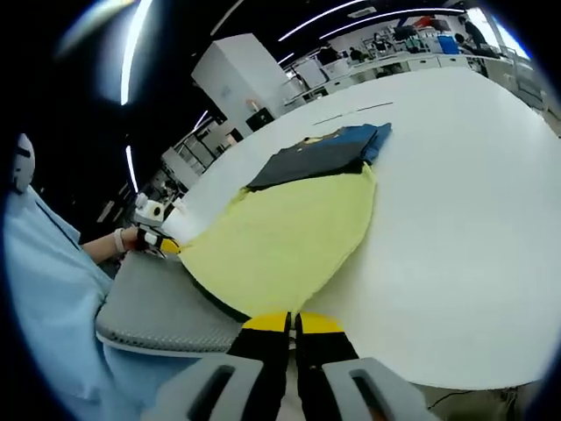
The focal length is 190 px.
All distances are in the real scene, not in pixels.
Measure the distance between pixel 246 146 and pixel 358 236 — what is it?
3.703ft

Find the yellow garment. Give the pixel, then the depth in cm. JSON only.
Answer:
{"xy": [285, 237], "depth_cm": 20.0}

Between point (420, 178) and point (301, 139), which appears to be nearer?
point (420, 178)

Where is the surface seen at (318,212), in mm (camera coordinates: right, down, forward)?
(32, -14, 209)

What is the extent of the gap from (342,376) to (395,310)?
0.311 feet

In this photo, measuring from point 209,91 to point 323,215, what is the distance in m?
3.730

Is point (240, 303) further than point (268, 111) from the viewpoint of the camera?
No

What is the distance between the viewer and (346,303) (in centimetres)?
14.8

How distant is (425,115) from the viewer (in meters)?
0.254

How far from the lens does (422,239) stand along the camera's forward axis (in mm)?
139

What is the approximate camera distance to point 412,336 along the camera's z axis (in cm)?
9.5

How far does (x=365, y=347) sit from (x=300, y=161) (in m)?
0.338

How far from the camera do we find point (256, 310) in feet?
0.477

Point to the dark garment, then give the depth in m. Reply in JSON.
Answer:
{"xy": [320, 151], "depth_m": 0.353}

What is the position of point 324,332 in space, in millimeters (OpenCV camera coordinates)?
(17, 54, 81)

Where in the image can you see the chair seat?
(158, 307)

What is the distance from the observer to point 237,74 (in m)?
2.125

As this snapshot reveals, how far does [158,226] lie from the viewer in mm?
380

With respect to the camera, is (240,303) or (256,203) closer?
(240,303)

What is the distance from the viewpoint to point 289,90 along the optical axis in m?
2.222
